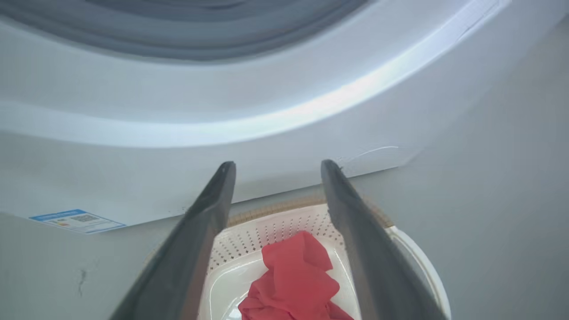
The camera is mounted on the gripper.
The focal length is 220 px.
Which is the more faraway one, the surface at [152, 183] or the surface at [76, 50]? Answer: It would be the surface at [152, 183].
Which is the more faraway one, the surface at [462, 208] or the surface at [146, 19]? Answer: It would be the surface at [462, 208].
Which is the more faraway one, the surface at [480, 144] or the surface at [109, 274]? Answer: It would be the surface at [480, 144].
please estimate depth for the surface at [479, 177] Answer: Close to 18.7 inches.
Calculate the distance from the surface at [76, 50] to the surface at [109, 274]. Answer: ~15.3 inches
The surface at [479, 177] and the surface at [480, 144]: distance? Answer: Around 3.8 inches, point to point.
